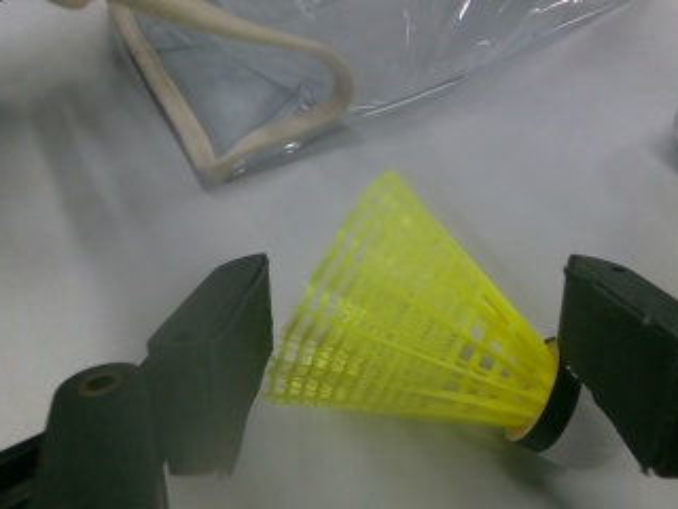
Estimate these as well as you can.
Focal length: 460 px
### what depth is the yellow plastic shuttlecock at <424, 319> at
(A) 15.9 cm
(B) 9.4 cm
B

### camera to point <265, 117> distance pls
(A) 5.3 cm
(B) 20.6 cm
(C) 2.7 cm
(D) 10.4 cm
B

### the depth at point <168, 217>?
(A) 10.5 cm
(B) 19.0 cm
B

### What's the depth of point <602, 238> in this frame?
(A) 14.7 cm
(B) 24.0 cm
A

